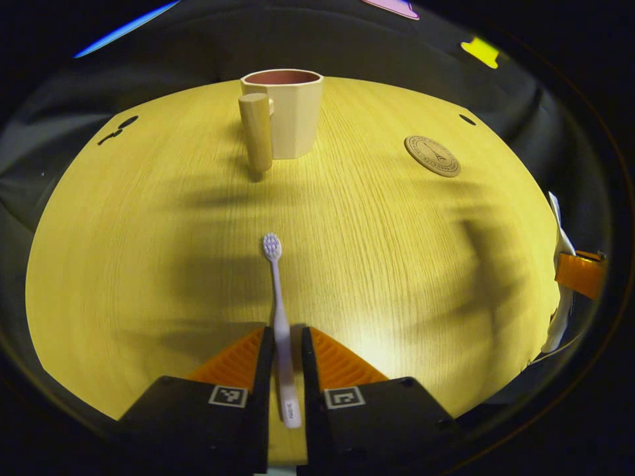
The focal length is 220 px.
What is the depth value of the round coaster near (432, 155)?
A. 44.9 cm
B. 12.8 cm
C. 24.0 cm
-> C
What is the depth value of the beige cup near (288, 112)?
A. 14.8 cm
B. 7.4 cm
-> A
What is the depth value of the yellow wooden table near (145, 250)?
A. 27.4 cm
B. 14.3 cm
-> B
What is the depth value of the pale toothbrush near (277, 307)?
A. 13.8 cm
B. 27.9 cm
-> A
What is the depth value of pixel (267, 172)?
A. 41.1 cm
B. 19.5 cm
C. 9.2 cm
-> B
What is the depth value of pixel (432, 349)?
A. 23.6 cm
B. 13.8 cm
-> B
